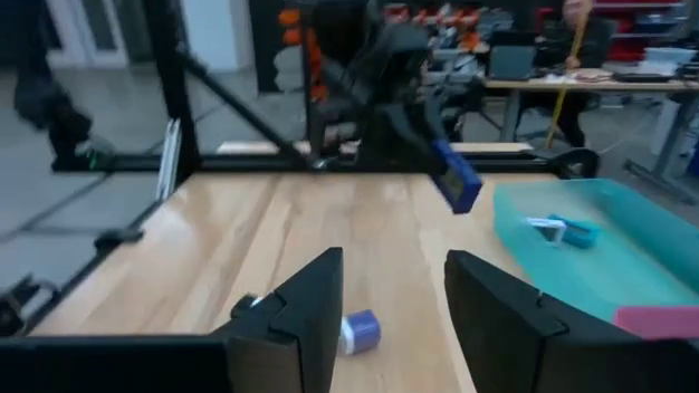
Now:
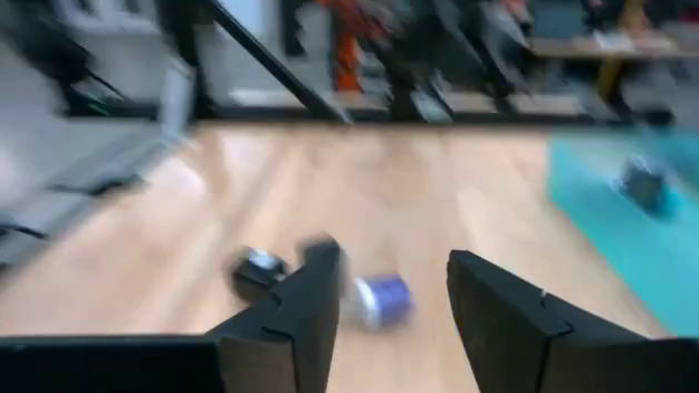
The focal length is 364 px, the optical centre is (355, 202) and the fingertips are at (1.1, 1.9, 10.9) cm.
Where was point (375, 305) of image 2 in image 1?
[350, 334]
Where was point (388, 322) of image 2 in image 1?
[361, 348]
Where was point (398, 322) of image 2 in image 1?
[369, 348]
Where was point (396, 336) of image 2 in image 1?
[369, 359]
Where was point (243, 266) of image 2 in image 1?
[237, 309]
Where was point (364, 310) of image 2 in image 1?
[342, 340]
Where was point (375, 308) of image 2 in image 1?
[350, 337]
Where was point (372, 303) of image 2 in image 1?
[348, 332]
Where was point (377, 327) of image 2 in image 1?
[352, 352]
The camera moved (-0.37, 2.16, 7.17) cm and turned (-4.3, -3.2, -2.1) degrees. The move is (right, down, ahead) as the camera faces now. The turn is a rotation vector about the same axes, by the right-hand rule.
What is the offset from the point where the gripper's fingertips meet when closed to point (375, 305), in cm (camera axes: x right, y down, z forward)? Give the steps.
In image 1: (350, 334)
Lens distortion: small
Without the rotation = (350, 334) rotated by (4.3, 3.2, 2.1) degrees = (366, 304)
Disparity in x = 366 − 375 = -9 px, too small to triangulate
Depth ≈ 26.2 cm
Right of the camera = (x − centre x) × depth / focal length = (375 − 355) × 26.2 / 364 = 1.4 cm
Down from the camera = (y − centre y) × depth / focal length = (305 − 202) × 26.2 / 364 = 7.4 cm
Offset = (right, down, depth) − fingertips = (1.4, 7.4, 26.2) − (1.1, 1.9, 10.9) = (0.3, 5.5, 15.3) cm
Would the fingertips close on that exact spot? no
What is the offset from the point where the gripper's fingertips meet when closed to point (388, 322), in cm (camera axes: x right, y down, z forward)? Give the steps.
In image 1: (361, 348)
Lens distortion: small, but the point shifts too little to triangulate reliably
Depth ≈ 26.6 cm
Right of the camera = (x − centre x) × depth / focal length = (388 − 355) × 26.6 / 364 = 2.4 cm
Down from the camera = (y − centre y) × depth / focal length = (322 − 202) × 26.6 / 364 = 8.8 cm
Offset = (right, down, depth) − fingertips = (2.4, 8.8, 26.6) − (1.1, 1.9, 10.9) = (1.3, 6.9, 15.7) cm
Would the fingertips close on that exact spot? no
